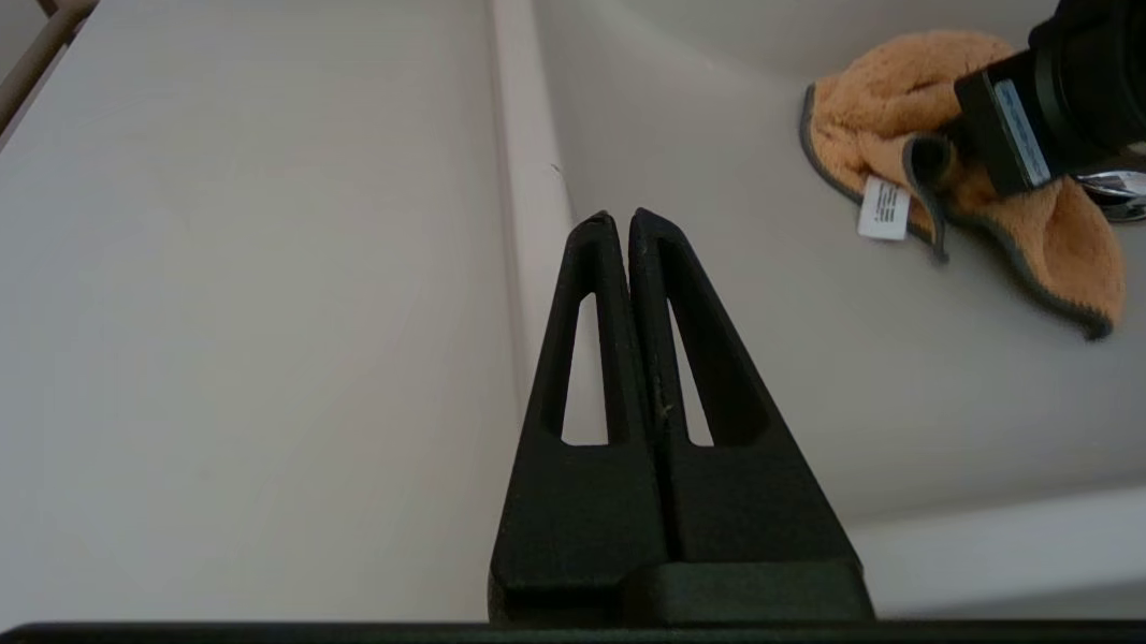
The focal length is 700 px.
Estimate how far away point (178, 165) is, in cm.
32.1
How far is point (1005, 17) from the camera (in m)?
0.390
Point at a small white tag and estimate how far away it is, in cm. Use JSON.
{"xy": [886, 202], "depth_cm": 34.0}
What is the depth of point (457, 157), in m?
0.312
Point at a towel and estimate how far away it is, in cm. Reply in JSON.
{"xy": [882, 108], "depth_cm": 33.2}
